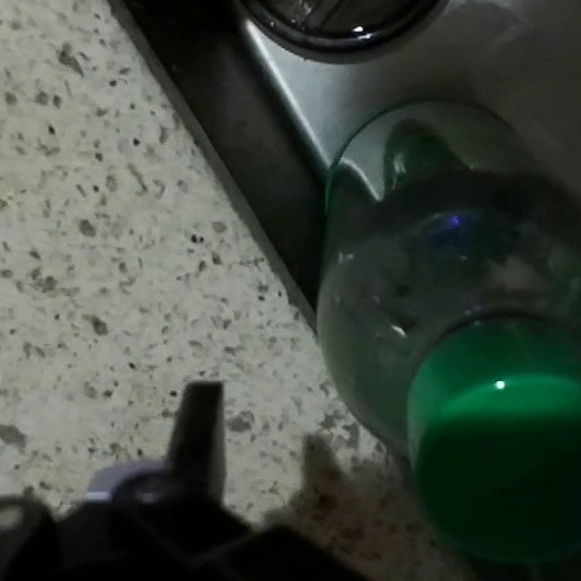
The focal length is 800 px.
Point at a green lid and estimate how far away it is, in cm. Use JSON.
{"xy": [521, 434], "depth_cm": 14.5}
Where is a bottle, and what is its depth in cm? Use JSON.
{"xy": [477, 295], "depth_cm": 17.8}
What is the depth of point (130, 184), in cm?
23.6
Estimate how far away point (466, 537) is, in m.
0.154
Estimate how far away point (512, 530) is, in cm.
15.2
